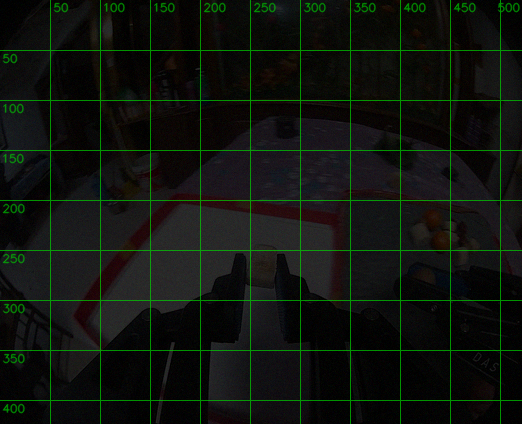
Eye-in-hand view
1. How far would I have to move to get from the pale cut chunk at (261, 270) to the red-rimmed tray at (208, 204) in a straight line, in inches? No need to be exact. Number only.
9
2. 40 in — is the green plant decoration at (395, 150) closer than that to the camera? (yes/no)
yes
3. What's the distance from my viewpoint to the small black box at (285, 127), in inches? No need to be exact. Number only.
22
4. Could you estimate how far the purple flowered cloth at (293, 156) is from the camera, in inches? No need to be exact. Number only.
19
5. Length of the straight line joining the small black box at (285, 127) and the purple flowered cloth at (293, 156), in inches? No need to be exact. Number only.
6
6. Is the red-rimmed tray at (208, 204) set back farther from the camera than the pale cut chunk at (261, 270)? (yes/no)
yes
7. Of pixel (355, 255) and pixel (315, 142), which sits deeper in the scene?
pixel (315, 142)
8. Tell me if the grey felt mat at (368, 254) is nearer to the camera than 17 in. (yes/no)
yes
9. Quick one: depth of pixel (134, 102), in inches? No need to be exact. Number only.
56
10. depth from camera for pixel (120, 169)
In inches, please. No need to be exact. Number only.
76
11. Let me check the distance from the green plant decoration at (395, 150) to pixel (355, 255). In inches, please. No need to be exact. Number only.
14
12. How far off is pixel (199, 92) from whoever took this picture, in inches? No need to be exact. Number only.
52
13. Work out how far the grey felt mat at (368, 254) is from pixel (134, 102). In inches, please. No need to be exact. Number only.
83
